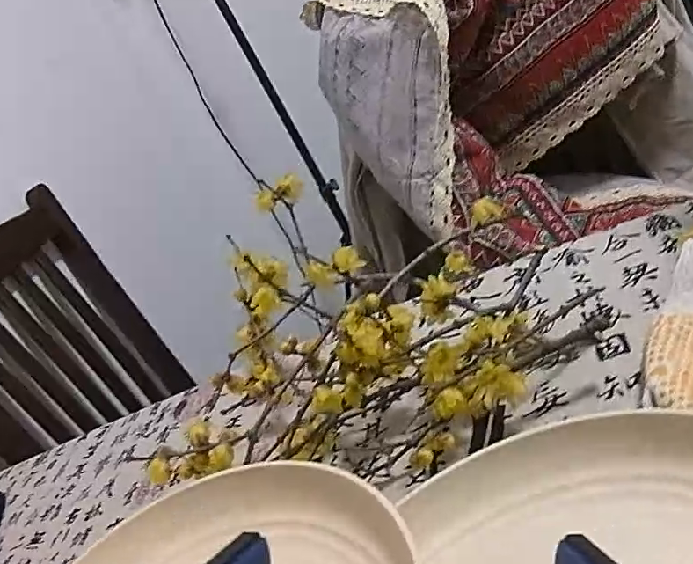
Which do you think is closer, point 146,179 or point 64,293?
point 64,293

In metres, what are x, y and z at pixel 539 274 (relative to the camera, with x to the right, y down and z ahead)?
(0.124, -0.006, 0.410)

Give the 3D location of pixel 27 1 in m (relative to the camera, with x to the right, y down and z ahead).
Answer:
(-0.690, -0.627, 1.201)

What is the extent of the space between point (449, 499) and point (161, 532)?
0.129 meters

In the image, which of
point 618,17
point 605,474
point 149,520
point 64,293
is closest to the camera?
point 605,474

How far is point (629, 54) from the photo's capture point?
782mm

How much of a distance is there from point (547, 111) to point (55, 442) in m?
0.815

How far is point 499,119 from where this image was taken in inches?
33.21

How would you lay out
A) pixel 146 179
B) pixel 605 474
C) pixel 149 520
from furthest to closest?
pixel 146 179
pixel 149 520
pixel 605 474

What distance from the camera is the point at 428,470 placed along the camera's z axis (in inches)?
11.72

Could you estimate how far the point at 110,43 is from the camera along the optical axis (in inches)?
57.20

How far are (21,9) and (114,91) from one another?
315 millimetres

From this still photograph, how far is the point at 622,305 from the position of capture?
337 millimetres

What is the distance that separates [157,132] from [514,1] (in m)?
0.992

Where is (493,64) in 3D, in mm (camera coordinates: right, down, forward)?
(185, -290, 812)

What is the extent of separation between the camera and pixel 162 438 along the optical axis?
48.6 cm

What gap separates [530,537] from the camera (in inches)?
8.52

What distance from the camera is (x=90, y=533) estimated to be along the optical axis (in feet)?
1.359

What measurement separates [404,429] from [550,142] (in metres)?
0.632

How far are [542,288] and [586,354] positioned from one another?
0.085 m

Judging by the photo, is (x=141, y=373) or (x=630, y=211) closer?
(x=630, y=211)

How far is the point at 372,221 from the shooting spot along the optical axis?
3.582 feet

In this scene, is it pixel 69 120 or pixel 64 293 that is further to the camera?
pixel 69 120
